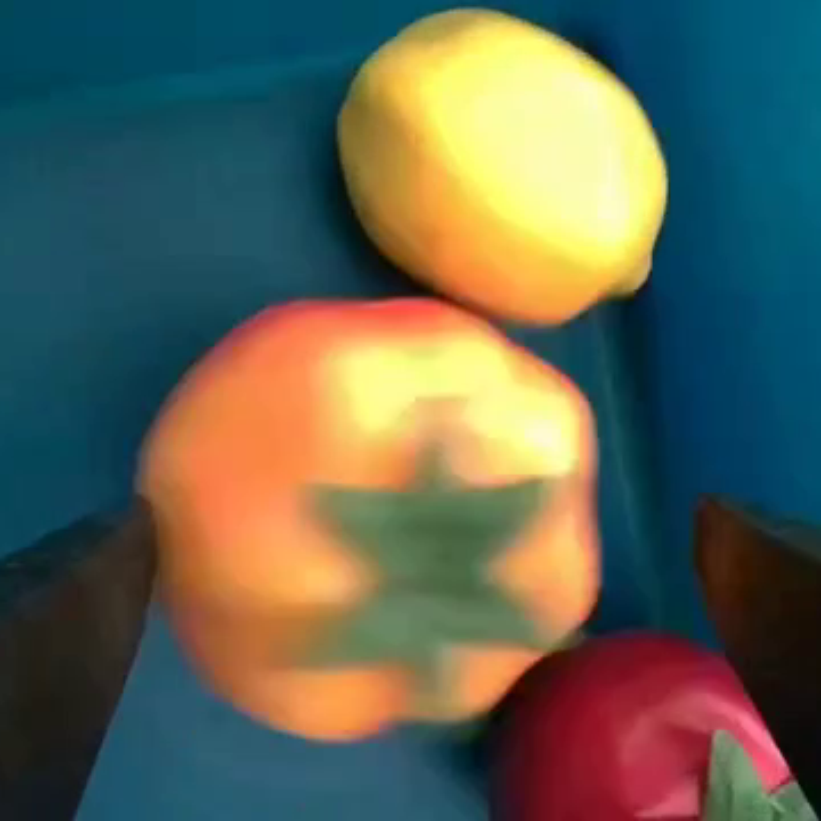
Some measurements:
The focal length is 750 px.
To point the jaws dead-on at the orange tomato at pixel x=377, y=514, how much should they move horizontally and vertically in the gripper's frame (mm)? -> Left 5 mm / up 2 mm
